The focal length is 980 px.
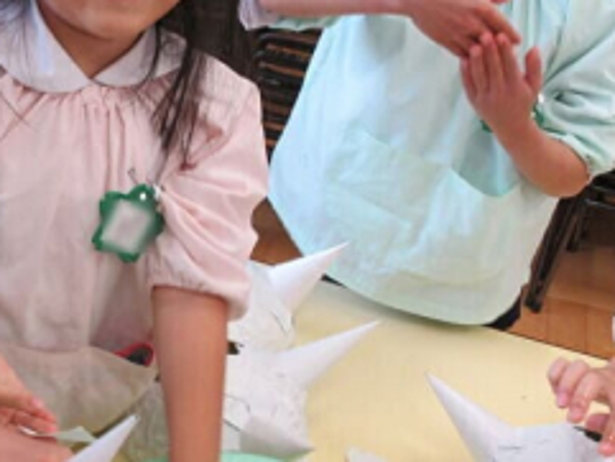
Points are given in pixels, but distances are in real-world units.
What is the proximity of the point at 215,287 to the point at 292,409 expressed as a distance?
16 cm

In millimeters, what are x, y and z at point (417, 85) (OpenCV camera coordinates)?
(134, -182, 1277)

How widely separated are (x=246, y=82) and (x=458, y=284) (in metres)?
0.45

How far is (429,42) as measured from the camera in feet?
4.12

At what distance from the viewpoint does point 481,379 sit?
1.16 meters

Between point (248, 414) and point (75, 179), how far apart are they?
27 cm

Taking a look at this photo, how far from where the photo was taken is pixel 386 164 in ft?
4.23

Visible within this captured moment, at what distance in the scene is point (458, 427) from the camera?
37.5 inches

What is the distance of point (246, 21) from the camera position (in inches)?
50.2

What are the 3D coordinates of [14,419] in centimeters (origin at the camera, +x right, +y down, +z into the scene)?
(-22, 14, 72)

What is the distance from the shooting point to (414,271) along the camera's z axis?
4.08 feet

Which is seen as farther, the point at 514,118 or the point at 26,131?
the point at 514,118

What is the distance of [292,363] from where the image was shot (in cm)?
98

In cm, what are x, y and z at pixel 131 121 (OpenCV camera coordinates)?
(-16, -10, 87)

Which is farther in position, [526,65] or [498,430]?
[526,65]

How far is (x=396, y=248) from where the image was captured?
1.27 metres

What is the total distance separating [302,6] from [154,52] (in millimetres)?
362

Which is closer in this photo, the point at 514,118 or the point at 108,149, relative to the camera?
the point at 108,149

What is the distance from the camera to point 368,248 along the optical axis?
50.5 inches

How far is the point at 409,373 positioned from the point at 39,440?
1.79 feet

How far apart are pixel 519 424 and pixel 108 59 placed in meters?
0.58
